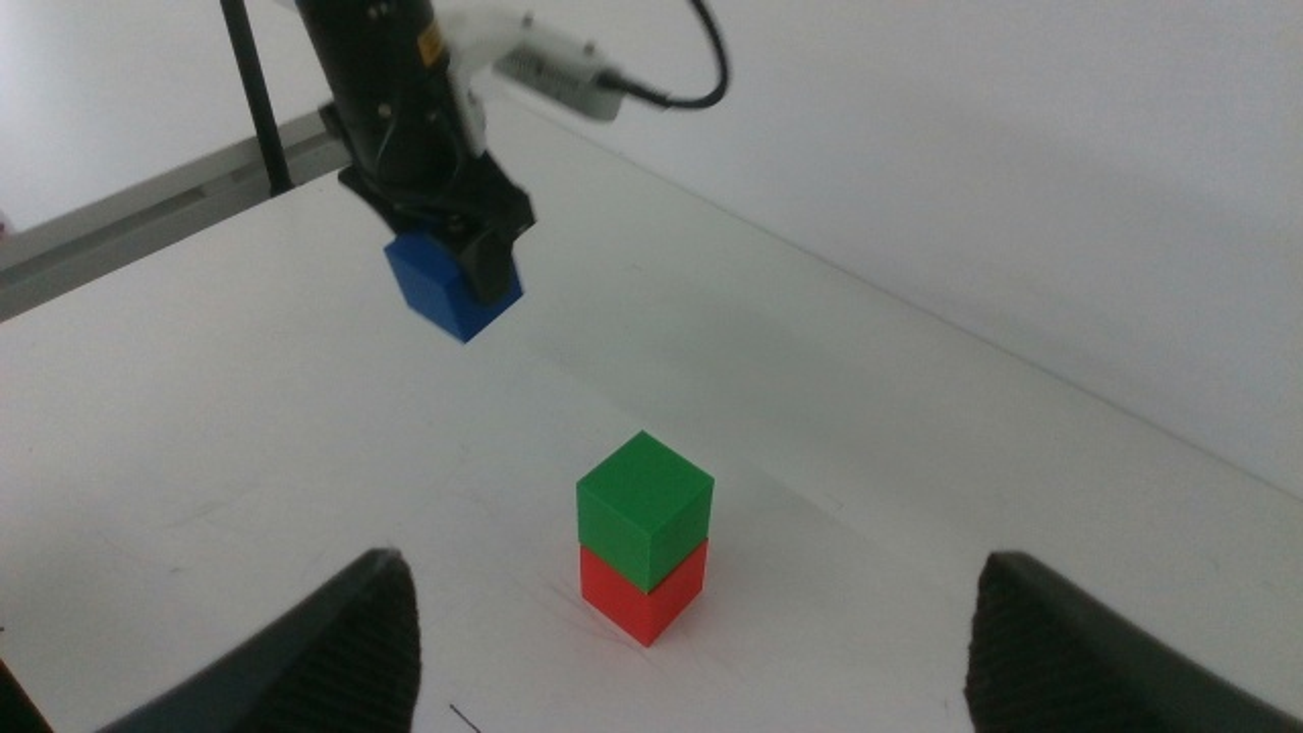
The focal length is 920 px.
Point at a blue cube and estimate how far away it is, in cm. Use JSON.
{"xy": [432, 284], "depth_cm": 46.3}
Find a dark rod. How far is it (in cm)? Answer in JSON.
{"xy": [247, 37], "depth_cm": 76.6}
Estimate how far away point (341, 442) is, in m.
0.60
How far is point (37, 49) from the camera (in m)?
0.97
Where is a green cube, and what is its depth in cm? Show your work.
Pixel: (644, 491)
Endpoints: (604, 558), (681, 459)
Apparent span = sqrt((681 - 604)**2 + (558 - 459)**2) = 125 px
True span ~ 6.7 cm
Depth = focal length * true span / apparent span = 920 * 6.7 / 125 = 49.3 cm
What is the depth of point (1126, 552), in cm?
57.3
